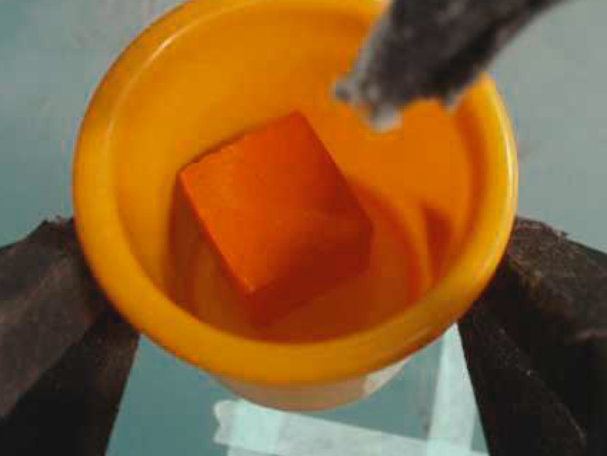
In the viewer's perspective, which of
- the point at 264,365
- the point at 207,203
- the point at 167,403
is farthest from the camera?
the point at 167,403

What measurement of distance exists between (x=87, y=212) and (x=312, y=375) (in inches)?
1.32

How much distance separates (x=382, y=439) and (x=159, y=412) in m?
0.061

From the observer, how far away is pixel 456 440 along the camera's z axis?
0.832 feet

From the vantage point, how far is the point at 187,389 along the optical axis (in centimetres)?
25.3

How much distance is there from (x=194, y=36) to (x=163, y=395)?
0.491 feet

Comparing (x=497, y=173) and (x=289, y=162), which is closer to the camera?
(x=497, y=173)

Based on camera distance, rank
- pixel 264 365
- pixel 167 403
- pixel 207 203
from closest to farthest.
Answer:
pixel 264 365
pixel 207 203
pixel 167 403

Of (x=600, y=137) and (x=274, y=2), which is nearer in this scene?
(x=274, y=2)

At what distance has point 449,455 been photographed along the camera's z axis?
0.252 metres

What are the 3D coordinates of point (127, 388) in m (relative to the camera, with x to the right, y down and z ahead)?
(-0.048, 0.044, 0.253)

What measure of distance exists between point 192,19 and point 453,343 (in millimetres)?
164

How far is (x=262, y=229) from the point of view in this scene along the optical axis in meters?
0.138

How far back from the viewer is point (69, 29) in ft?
0.951

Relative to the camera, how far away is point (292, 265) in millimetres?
136

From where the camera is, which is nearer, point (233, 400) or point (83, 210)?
point (83, 210)

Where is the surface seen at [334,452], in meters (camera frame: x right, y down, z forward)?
(0.009, 0.061, 0.250)

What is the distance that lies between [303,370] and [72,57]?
20.8 cm

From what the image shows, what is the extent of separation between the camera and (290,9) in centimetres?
12.4

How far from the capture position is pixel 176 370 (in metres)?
0.255

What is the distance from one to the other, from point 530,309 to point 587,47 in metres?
0.219

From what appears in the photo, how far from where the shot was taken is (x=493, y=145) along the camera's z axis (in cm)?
11.7

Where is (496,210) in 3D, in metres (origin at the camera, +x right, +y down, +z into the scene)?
(0.024, -0.002, 0.113)
